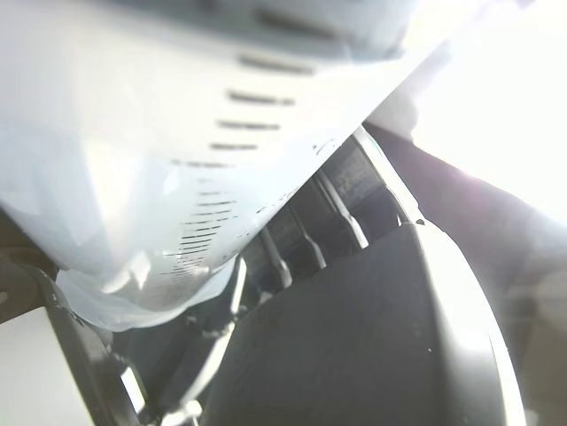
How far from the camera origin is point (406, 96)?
42.1 cm

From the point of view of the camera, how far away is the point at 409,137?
0.48m

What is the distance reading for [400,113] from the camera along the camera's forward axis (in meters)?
0.45

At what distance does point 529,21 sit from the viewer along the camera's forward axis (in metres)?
0.31

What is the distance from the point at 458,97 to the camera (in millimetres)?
398

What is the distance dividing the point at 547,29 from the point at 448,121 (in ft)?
0.48

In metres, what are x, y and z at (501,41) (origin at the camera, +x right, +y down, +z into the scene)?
(0.227, -0.212, 0.328)

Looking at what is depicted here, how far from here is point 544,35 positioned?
0.31 m

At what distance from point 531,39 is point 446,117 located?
12.8cm

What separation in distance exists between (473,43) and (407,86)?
0.09 m

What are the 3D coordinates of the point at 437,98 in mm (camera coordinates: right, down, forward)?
(188, -180, 409)

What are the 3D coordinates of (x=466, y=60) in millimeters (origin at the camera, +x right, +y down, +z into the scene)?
(201, -205, 357)

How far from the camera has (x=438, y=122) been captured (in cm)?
43.9

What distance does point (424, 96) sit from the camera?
41.2cm

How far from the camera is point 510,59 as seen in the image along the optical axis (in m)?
0.34
